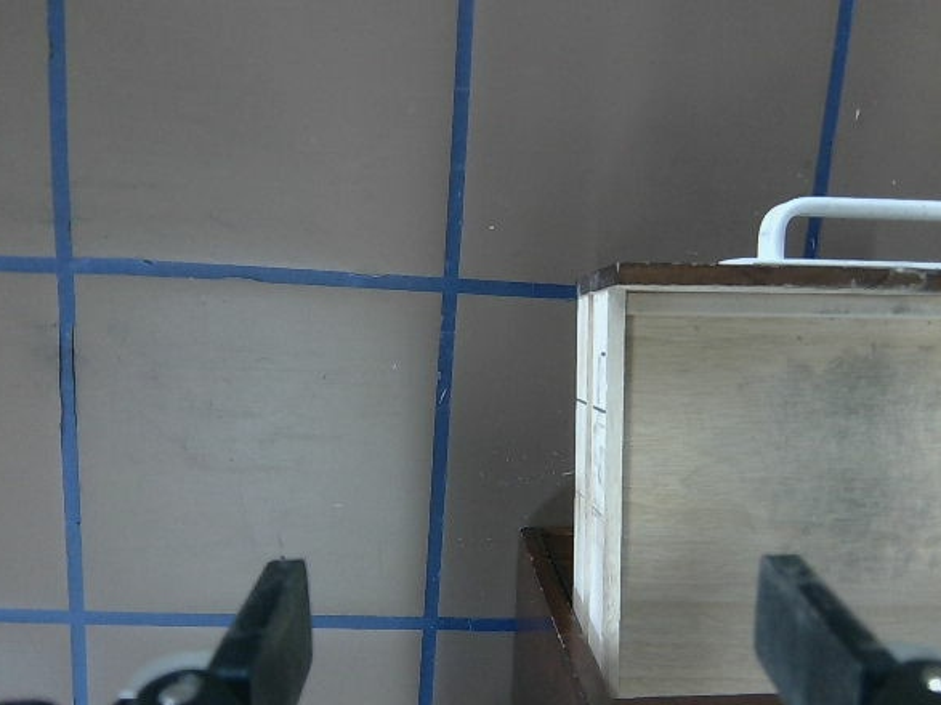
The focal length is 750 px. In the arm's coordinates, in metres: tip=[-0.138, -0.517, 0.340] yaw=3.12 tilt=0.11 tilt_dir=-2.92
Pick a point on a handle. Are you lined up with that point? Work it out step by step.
Handle: pixel (803, 207)
Going straight down, the gripper lands at: (455, 349)
Error right in the picture ≈ 0.158 m
Error up in the picture ≈ 0.082 m
Picture right, in the arm's axes = (cos(yaw), sin(yaw)) = (cos(3.12), sin(3.12)) = (-1.000, 0.022)
Picture up, in the arm's axes = (-sin(yaw), cos(yaw)) = (-0.022, -1.000)
Move = error right × picture right + error up × picture up = 0.158 × (-1.000, 0.022) + 0.082 × (-0.022, -1.000) = (-0.160, -0.079) m
New position = tip + move = (-0.138, -0.517) + (-0.160, -0.079) = (-0.298, -0.596) m
Distance to move = √((-0.160)² + (-0.079)²) = 0.178 m
Lined up (within 0.02 m)? 0.178 ≥ 0.02, so no
